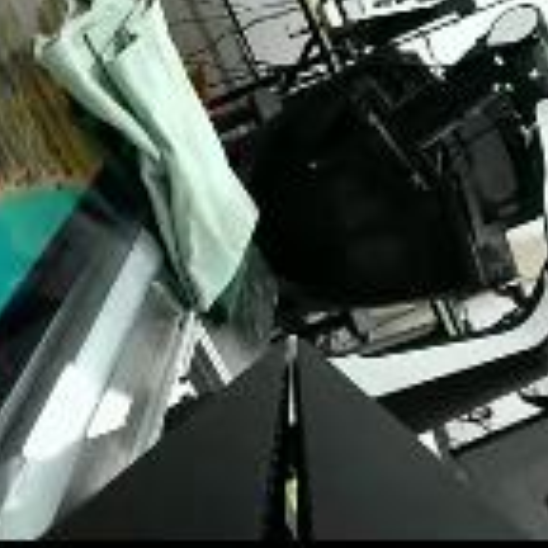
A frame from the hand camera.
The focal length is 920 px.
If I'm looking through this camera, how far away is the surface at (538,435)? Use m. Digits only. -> 1.72
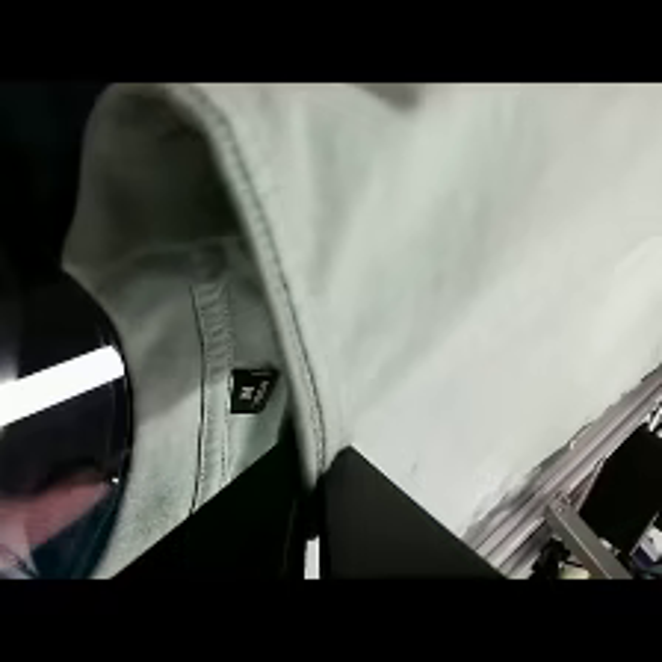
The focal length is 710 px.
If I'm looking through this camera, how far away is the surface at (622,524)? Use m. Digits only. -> 0.82
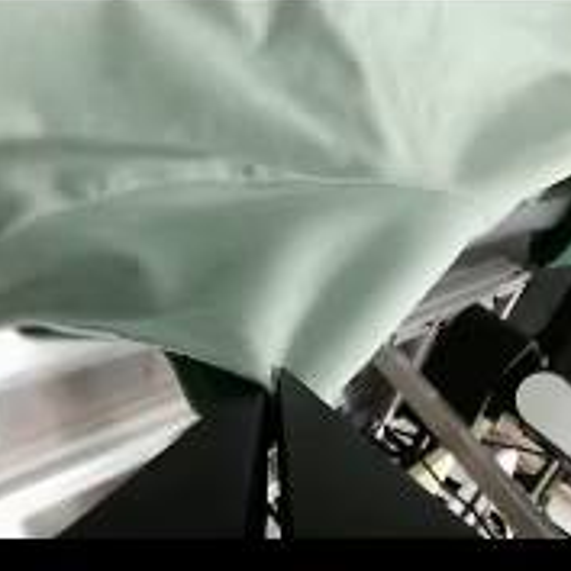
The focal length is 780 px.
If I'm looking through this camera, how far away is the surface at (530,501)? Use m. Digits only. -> 0.53
